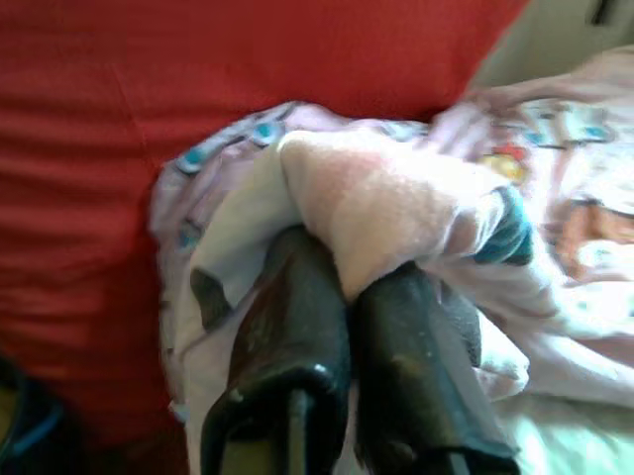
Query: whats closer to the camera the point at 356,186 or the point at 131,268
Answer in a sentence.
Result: Of the point at 356,186 and the point at 131,268, the shallower in depth is the point at 356,186.
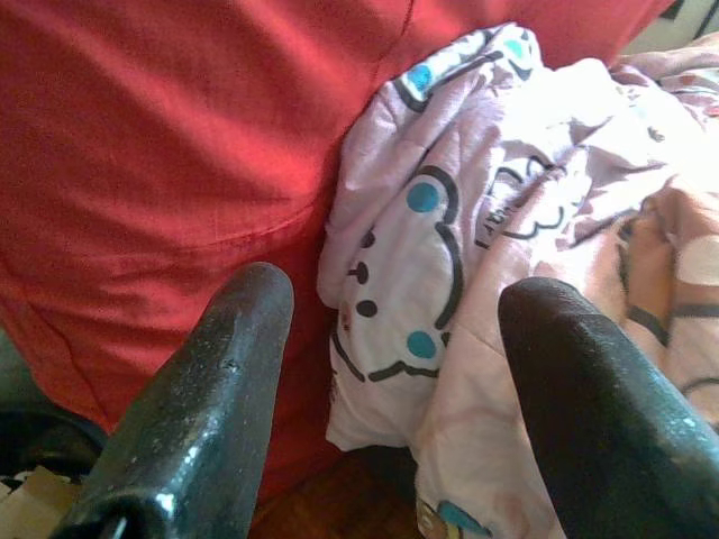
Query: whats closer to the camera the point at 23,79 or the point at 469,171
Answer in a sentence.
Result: Of the point at 23,79 and the point at 469,171, the shallower in depth is the point at 23,79.
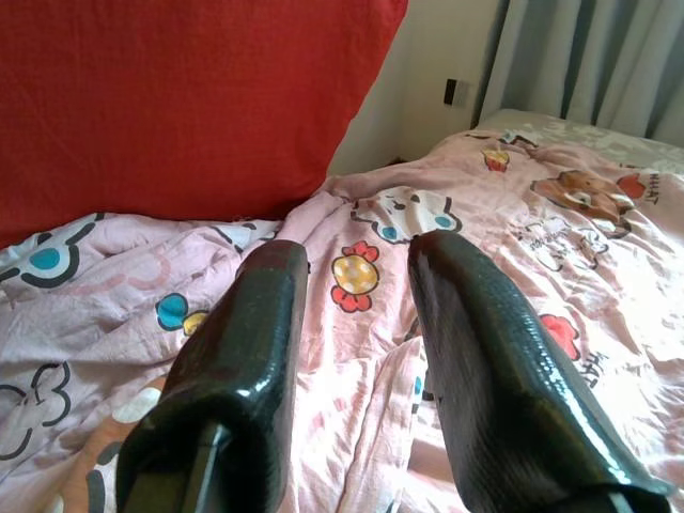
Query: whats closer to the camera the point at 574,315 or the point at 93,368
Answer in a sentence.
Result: Of the point at 574,315 and the point at 93,368, the shallower in depth is the point at 93,368.
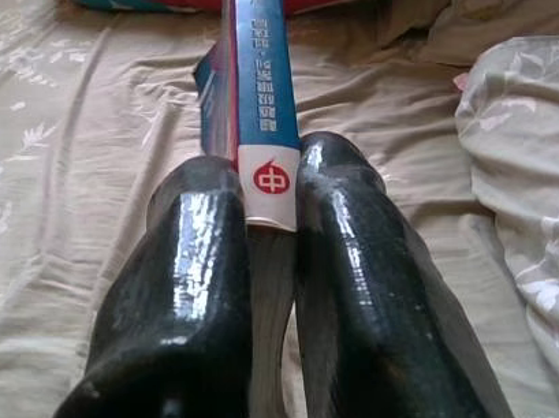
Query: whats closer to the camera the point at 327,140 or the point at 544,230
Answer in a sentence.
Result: Of the point at 327,140 and the point at 544,230, the shallower in depth is the point at 327,140.
